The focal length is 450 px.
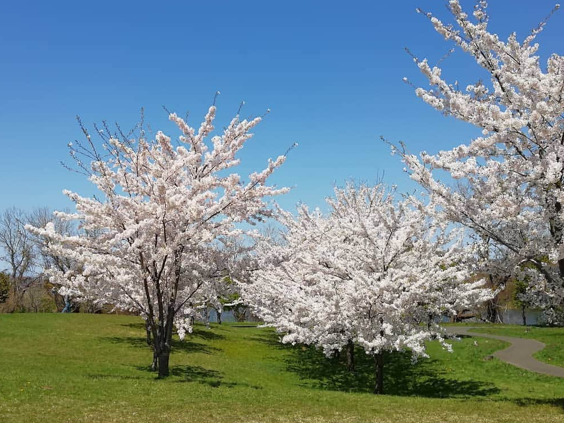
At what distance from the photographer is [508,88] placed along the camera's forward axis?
445 inches

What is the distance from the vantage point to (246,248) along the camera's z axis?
637 inches

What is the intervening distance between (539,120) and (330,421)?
28.1 feet

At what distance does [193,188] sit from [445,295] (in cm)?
888

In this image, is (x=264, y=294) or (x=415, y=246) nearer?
(x=415, y=246)

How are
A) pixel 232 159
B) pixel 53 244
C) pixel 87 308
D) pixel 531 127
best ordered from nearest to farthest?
pixel 531 127
pixel 53 244
pixel 232 159
pixel 87 308

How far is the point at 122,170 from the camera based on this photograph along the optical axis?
1448 centimetres

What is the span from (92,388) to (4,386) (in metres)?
2.16

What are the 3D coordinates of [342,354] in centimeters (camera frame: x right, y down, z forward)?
(327, 777, 2447)

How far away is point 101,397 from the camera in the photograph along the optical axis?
11.4m

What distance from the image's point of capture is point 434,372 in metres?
20.0

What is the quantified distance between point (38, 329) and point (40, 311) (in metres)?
25.9

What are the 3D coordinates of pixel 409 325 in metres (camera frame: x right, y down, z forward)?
(4.10, 3.67, 14.48)

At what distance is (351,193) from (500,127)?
12.5m

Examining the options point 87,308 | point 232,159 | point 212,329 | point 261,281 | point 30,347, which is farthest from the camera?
point 87,308

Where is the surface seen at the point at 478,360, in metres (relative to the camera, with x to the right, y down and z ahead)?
(9.55, 7.25, 21.96)

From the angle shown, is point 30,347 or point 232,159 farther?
point 30,347

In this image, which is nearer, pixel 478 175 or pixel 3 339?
pixel 478 175

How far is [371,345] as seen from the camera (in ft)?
44.0

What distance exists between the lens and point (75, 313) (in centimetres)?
3528

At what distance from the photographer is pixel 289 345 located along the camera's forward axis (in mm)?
28744

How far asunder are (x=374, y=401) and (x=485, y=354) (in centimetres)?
1382

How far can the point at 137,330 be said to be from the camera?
1138 inches
